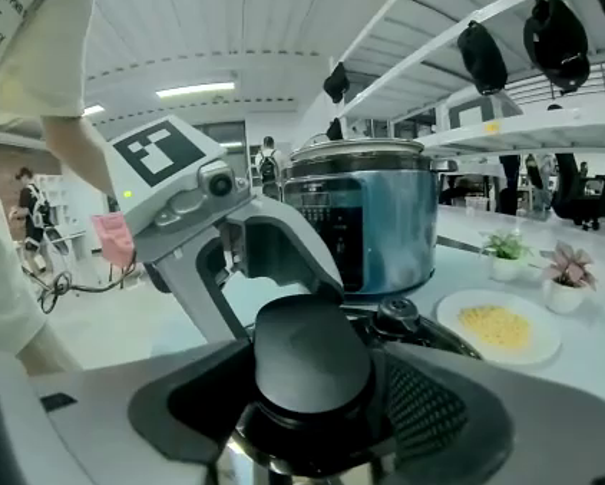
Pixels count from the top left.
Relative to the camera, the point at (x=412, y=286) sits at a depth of 272 mm.
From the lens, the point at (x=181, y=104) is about 3940 mm away.
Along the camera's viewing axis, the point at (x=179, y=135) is 157 mm out.
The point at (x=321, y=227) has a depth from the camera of 255 mm.
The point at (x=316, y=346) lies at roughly 90 mm from the camera.
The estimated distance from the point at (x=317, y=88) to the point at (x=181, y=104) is 2947 mm.
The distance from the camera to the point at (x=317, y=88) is 3798 mm.
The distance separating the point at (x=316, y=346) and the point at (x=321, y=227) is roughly 178 mm.
